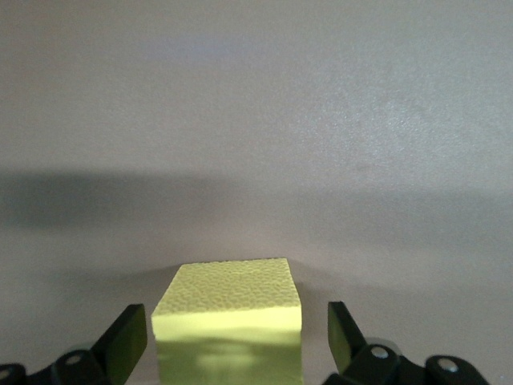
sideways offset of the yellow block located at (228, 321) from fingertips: 0.1 cm left.
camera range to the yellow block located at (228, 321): 12.0 cm.
